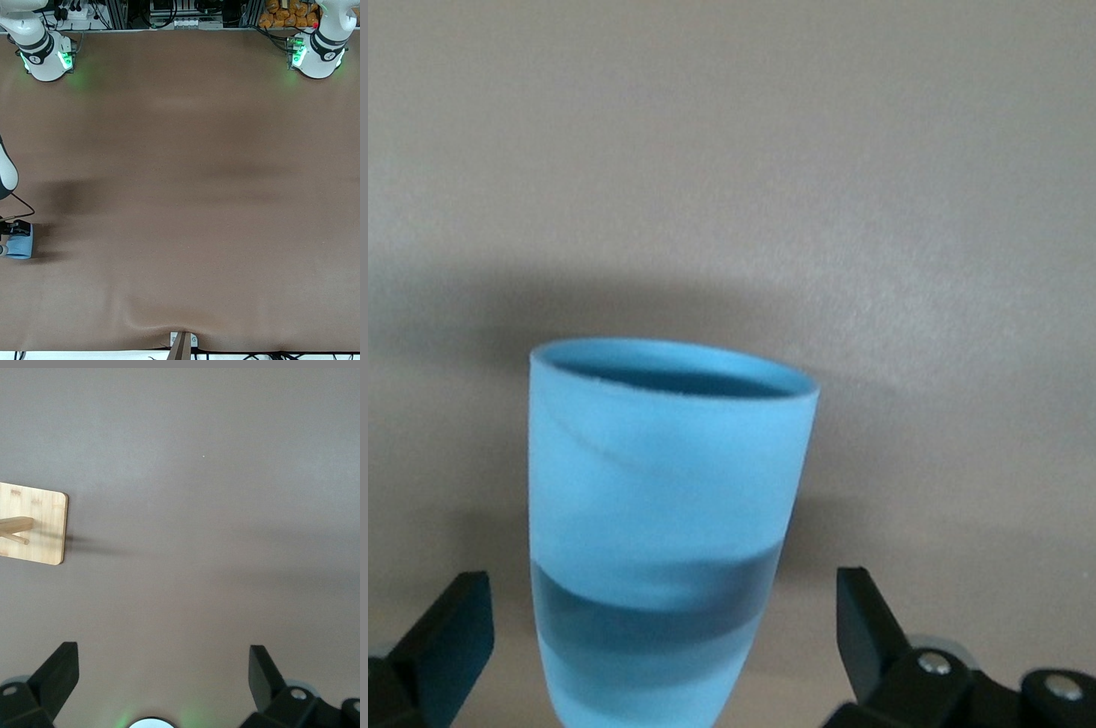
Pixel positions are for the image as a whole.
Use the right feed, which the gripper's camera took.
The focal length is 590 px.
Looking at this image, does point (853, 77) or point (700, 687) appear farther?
point (853, 77)

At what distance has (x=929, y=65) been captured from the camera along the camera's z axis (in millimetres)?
188

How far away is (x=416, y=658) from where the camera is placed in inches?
4.34

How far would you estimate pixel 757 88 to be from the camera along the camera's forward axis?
7.41 inches

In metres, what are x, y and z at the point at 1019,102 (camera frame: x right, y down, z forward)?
(0.091, -0.083, 0.189)

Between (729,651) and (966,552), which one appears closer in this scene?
(729,651)

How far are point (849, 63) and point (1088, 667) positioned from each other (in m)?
0.219

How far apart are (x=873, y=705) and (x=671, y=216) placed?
0.149 m

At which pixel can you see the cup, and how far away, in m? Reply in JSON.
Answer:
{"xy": [664, 502], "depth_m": 0.132}

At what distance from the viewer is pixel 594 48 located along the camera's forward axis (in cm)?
18.7

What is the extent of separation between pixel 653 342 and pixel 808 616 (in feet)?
0.358

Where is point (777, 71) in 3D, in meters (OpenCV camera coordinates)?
(0.015, -0.093, 0.188)

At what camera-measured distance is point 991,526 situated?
7.94 inches

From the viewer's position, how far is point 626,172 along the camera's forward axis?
0.623 feet

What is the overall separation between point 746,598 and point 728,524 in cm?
2.5

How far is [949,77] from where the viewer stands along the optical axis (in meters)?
0.189

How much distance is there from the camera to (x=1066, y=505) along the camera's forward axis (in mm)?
201
